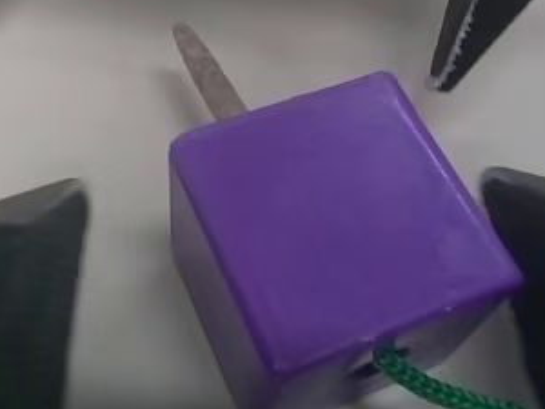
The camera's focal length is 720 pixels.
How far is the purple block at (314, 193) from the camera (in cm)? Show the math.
True size ≈ 3.1 cm
Edge pixels: (276, 103), (379, 346)
Size in the image = sqrt((379 - 276)^2 + (346 - 103)^2) = 264 px
Depth = focal length * true size / size in the image = 720 * 3.1 / 264 = 8.5 cm
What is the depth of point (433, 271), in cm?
8.0
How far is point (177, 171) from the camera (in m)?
0.085
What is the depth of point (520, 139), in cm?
11.7
